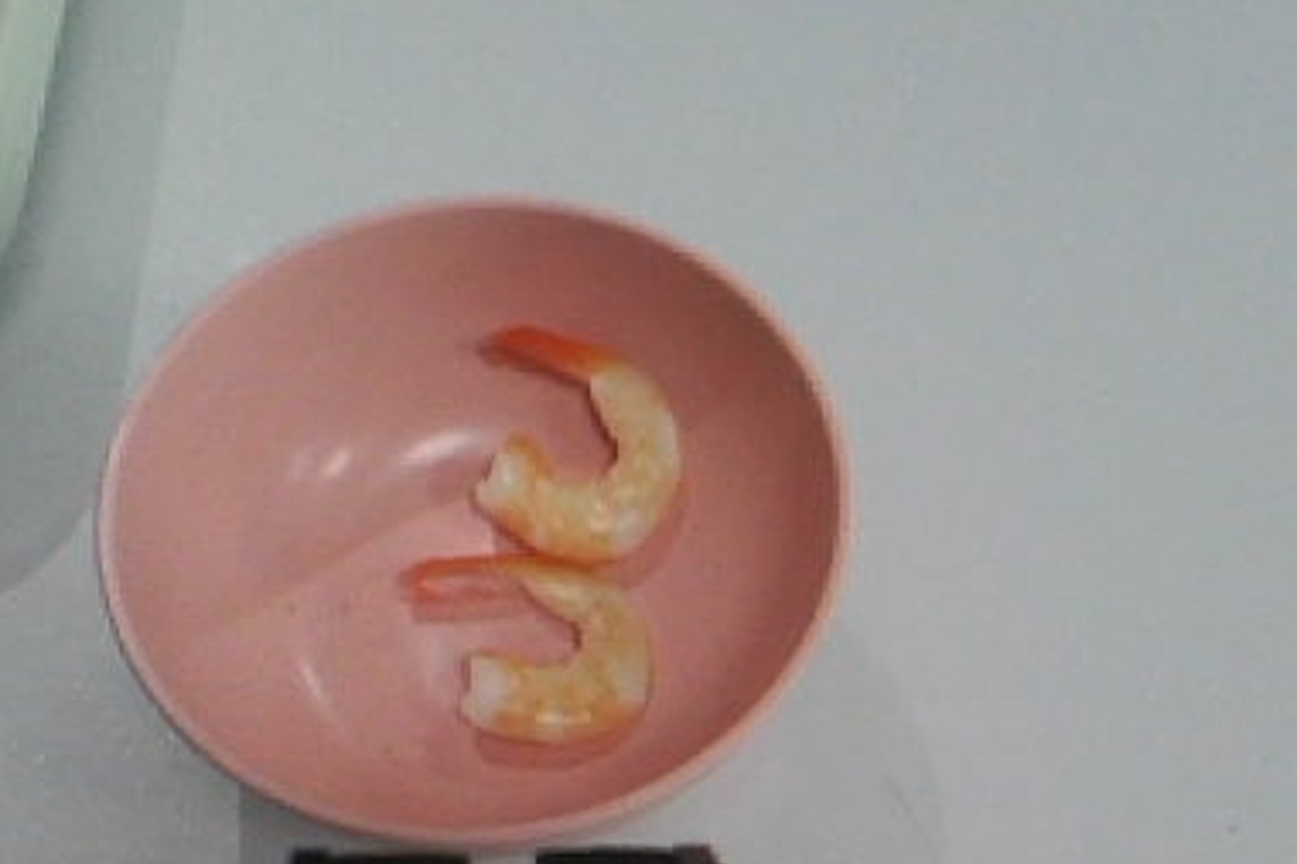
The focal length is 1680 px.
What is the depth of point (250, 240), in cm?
40.8
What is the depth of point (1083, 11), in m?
0.43
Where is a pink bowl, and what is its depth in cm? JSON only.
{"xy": [302, 445], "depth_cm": 34.8}
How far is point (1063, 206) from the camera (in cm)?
39.7
